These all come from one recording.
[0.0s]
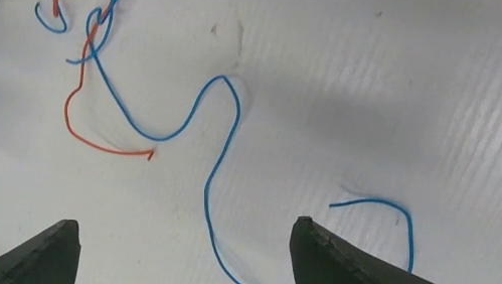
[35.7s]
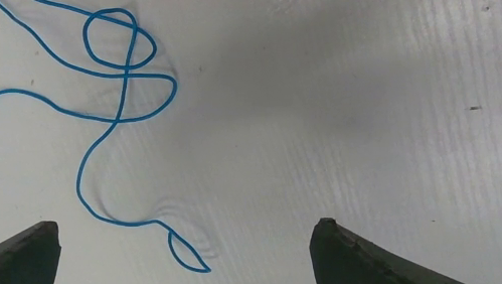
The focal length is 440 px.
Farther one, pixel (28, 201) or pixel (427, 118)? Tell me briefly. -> For pixel (28, 201) versus pixel (427, 118), the deeper object is pixel (28, 201).
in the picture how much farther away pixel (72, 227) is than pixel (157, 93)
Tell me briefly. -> The range offset of pixel (72, 227) beyond pixel (157, 93) is 0.038 meters.
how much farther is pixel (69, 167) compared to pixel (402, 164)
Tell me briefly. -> Seen from the camera, pixel (69, 167) lies further off than pixel (402, 164) by about 0.039 meters.
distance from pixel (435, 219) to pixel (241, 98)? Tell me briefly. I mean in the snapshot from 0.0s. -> As the crow flies, pixel (435, 219) to pixel (241, 98) is 0.119 meters.
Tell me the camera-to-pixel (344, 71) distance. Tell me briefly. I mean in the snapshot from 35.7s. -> From where the picture was taken, pixel (344, 71) is about 0.196 meters away.
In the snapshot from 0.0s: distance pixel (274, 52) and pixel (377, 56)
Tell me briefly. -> Pixel (274, 52) and pixel (377, 56) are 0.052 meters apart.
